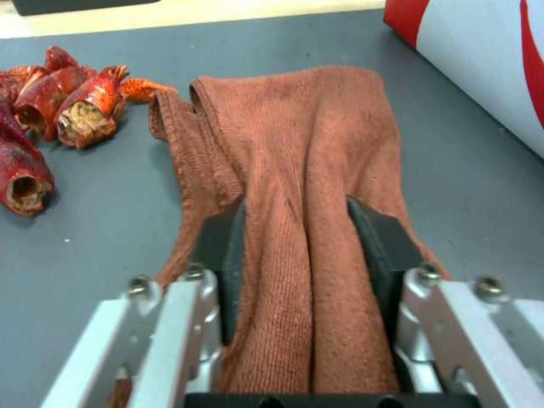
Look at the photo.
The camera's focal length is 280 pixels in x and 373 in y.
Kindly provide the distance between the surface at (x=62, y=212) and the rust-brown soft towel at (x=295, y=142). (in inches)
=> The 3D distance between the surface at (x=62, y=212) and the rust-brown soft towel at (x=295, y=142) comes to 4.9 inches.
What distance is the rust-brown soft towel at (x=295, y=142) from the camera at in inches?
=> The rust-brown soft towel at (x=295, y=142) is at a depth of 5.5 inches.
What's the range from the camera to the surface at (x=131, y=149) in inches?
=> The range from the camera to the surface at (x=131, y=149) is 6.9 inches.
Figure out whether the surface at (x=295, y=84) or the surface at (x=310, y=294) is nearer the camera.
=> Of the surface at (x=310, y=294) and the surface at (x=295, y=84), the lower depth value goes to the surface at (x=310, y=294).
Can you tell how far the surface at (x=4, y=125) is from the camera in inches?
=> The estimated depth of the surface at (x=4, y=125) from the camera is 6.0 inches.
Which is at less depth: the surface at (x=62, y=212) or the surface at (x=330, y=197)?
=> Looking at the surface at (x=62, y=212) and the surface at (x=330, y=197), what sits nearer the lens is the surface at (x=330, y=197).
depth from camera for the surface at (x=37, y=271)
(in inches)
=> The surface at (x=37, y=271) is at a depth of 4.8 inches.
